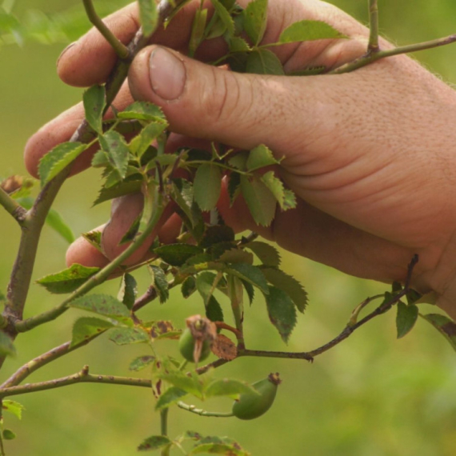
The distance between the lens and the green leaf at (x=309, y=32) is 396 mm.
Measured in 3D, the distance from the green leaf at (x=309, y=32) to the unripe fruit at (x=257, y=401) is 132 mm.
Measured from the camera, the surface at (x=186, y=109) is 403 mm away.
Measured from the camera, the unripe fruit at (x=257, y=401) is 369 mm away.
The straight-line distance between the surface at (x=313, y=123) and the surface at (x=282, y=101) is 17 mm.
